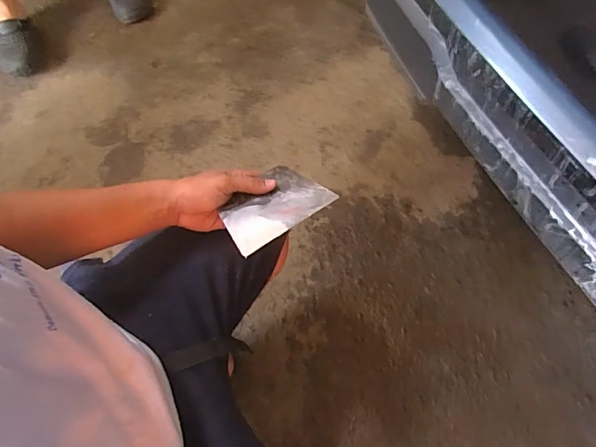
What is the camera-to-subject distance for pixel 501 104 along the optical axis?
0.460 m

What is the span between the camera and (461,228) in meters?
1.010

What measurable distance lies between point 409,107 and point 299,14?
19.55 inches

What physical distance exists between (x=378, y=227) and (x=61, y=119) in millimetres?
902

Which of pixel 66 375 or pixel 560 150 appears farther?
pixel 560 150

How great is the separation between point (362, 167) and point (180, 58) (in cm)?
65.1

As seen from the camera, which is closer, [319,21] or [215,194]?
[215,194]

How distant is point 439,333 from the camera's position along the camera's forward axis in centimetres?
89.7

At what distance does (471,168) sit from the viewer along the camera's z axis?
1.079 m

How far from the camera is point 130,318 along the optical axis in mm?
552

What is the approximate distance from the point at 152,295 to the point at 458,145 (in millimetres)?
851

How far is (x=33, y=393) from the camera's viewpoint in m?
0.297

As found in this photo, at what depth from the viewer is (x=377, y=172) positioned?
108.0 cm

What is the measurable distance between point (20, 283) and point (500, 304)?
2.908 ft

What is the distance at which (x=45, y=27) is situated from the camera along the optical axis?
4.481 feet

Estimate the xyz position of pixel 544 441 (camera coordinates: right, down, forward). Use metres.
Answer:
(0.451, 0.399, 0.792)

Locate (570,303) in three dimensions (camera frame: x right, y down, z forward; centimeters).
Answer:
(58.4, 17.1, 92.7)

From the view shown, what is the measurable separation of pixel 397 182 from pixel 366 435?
57.3 centimetres

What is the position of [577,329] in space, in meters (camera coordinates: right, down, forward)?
(0.583, 0.222, 0.903)

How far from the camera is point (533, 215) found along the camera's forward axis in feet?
1.577

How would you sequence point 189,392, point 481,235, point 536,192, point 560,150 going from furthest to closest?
point 481,235 → point 189,392 → point 536,192 → point 560,150

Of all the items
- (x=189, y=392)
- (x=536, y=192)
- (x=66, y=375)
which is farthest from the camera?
(x=189, y=392)

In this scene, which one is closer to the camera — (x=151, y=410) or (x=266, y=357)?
(x=151, y=410)
